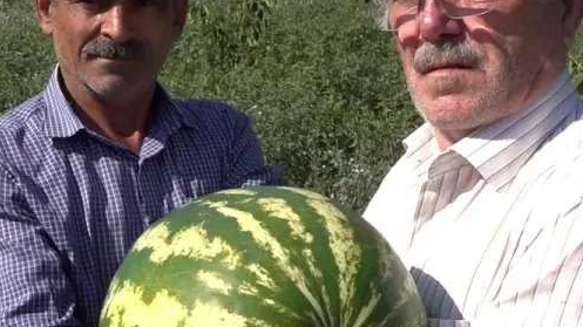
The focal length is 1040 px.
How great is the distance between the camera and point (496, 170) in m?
1.80

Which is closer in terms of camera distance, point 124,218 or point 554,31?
point 554,31

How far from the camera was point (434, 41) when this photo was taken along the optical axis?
1.89 m

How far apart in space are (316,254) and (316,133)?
6.77 metres

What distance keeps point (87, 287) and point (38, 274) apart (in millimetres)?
268

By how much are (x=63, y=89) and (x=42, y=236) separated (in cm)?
47

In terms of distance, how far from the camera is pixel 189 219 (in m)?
1.73

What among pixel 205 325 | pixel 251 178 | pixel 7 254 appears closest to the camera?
pixel 205 325

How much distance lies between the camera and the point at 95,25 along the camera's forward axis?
8.67 ft

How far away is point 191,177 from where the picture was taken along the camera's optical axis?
277cm

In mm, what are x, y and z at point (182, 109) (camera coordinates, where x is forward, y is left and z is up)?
(2853, 299, 147)

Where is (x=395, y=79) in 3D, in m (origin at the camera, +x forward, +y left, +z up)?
(10.07, -1.01, 0.81)

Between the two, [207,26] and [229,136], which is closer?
[229,136]

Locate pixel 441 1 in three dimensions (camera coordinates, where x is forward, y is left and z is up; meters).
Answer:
(1.87, -0.27, 0.29)

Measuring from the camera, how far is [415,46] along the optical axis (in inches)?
76.8

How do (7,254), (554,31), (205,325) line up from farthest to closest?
(7,254)
(554,31)
(205,325)

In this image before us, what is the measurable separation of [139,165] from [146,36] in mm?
332

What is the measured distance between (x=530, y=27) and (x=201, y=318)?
798 mm

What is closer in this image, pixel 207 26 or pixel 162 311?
pixel 162 311

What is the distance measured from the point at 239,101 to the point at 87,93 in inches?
257

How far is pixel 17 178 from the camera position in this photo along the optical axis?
97.4 inches

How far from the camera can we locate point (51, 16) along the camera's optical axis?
110 inches

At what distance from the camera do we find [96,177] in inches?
104
